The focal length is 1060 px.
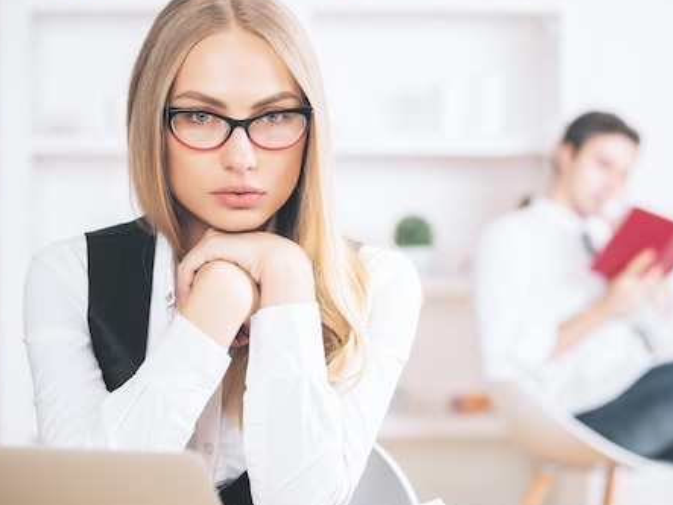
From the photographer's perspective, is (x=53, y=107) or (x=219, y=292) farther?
(x=53, y=107)

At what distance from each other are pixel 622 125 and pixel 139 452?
8.86 ft

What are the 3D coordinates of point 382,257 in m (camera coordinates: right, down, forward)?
(0.07, 0.01, 1.52)

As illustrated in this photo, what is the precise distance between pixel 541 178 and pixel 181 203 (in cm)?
233

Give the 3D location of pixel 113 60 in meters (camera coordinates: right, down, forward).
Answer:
(-0.76, -0.65, 3.64)

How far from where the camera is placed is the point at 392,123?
3.71m

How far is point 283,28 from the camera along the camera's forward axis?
137 cm

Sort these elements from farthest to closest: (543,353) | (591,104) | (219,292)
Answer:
(591,104), (543,353), (219,292)

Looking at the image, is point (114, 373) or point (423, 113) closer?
point (114, 373)

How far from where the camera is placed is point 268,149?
1.36 meters

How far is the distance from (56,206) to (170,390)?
2590mm

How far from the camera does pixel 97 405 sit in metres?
1.29

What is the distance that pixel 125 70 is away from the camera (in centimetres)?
362

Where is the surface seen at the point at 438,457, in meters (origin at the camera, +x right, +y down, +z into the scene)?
(0.36, 0.72, 3.70)

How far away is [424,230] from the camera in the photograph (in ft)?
11.5

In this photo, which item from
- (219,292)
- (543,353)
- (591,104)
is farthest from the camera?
(591,104)

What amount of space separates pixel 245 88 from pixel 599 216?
2.24 m

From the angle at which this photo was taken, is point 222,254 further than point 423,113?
No

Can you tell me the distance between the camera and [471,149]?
11.4 feet

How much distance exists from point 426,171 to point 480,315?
0.80 metres

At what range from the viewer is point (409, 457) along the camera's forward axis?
12.1ft

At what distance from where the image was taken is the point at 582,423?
294cm

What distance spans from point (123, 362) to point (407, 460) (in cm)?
245
